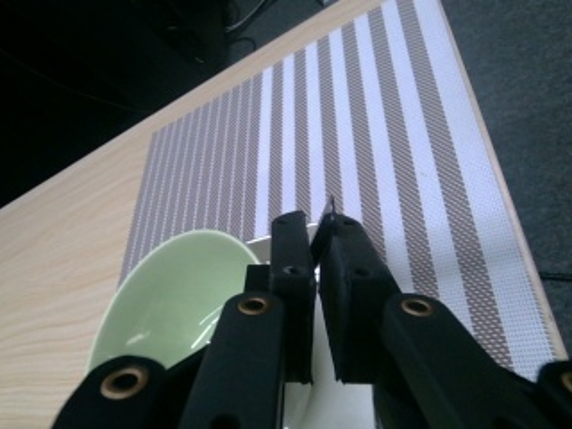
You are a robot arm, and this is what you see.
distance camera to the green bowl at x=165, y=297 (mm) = 217
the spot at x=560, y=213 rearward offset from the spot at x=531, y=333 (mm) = 645
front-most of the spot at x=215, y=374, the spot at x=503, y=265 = spot at x=215, y=374
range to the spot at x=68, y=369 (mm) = 325
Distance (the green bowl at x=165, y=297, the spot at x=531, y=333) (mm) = 178
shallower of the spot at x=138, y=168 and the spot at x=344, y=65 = spot at x=344, y=65
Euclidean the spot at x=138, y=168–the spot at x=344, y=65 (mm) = 239
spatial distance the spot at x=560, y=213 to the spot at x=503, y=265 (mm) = 779
